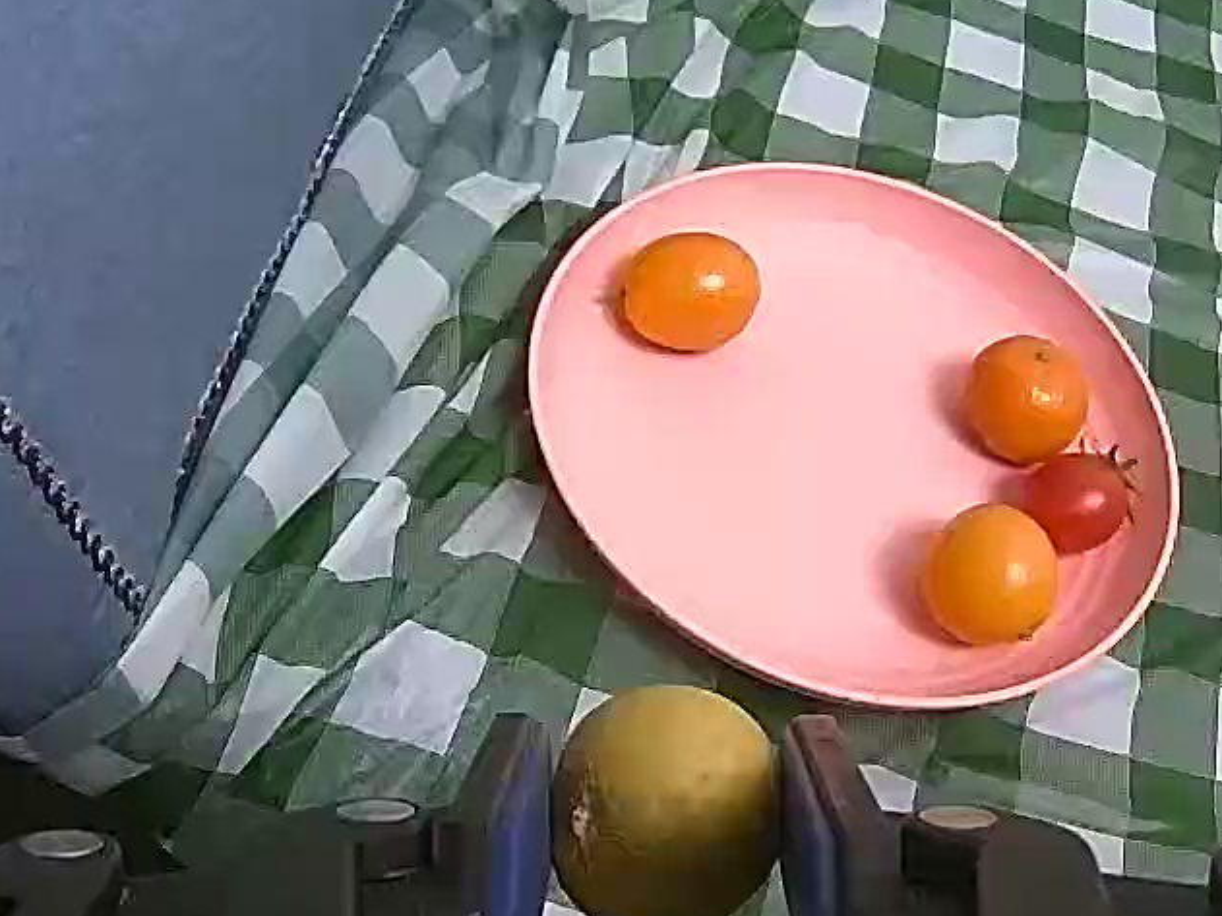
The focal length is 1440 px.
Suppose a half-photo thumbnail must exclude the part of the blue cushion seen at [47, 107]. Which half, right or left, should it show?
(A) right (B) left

A

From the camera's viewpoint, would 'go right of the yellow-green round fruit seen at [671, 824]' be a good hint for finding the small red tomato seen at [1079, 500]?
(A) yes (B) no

A

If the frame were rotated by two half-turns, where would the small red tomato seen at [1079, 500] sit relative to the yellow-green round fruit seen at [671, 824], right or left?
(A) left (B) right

B

